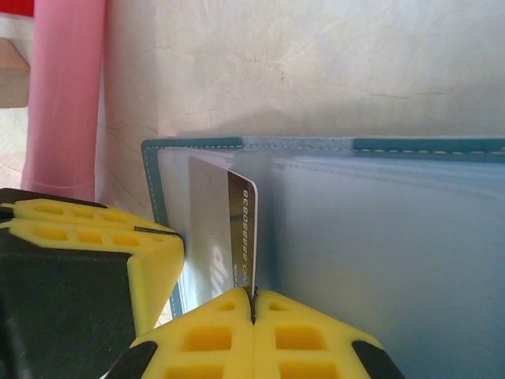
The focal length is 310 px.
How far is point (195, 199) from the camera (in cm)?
12.5
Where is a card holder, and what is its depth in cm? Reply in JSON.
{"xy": [381, 230], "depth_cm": 8.1}
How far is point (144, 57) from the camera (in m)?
0.127
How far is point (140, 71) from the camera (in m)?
0.130
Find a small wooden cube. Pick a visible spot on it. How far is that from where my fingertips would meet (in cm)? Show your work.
Where the fingertips would meet: at (253, 307), depth ≈ 9.3 cm
Small wooden cube: at (14, 69), depth ≈ 17.7 cm
Ahead = object depth − fingertip depth = 17.7 − 9.3 = 8.4 cm
Right of the fingertips ≈ -13.6 cm
Down from the fingertips ≈ -10.5 cm
Total distance = √(ahead² + right² + down²) = √(8.4² + (-13.6)² + (-10.5)²) = 19.1 cm
